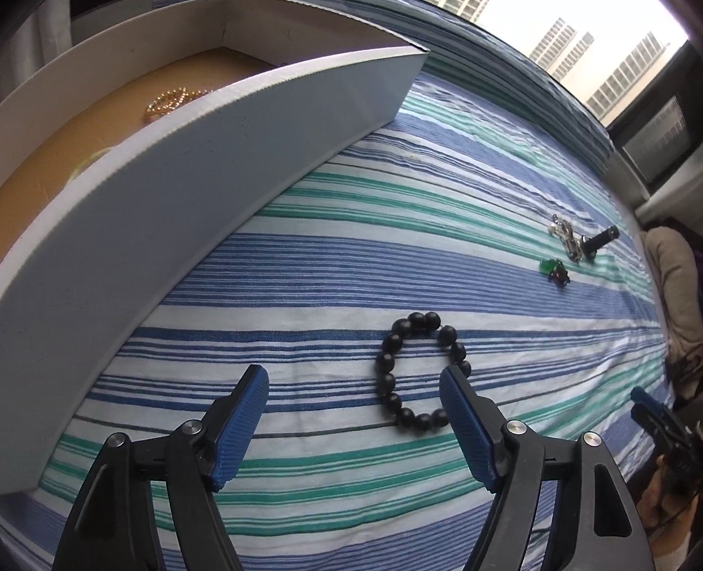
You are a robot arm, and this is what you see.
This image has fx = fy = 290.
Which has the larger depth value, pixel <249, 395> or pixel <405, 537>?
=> Pixel <405, 537>.
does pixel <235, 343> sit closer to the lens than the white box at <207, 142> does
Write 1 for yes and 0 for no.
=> 0
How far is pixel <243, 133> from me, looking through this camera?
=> 116 millimeters.
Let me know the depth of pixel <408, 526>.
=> 130 millimeters.
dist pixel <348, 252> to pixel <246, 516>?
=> 182 millimeters.
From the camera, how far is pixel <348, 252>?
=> 198 millimeters.
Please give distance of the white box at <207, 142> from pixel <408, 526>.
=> 237 millimeters.
